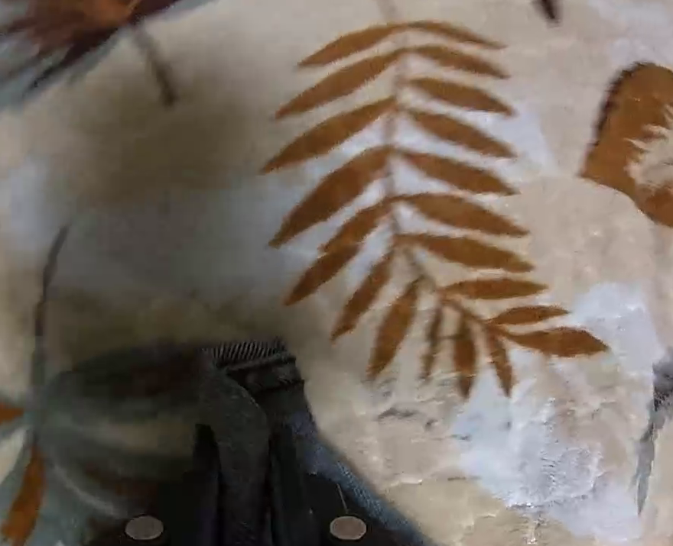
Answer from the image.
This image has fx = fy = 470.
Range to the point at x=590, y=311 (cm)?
Around 18cm.
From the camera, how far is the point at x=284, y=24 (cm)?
Around 17cm.
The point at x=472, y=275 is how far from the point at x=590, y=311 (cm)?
Around 6cm.
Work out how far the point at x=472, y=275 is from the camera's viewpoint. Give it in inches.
Around 7in.
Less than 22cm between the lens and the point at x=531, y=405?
Yes.
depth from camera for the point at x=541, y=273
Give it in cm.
Around 18cm.
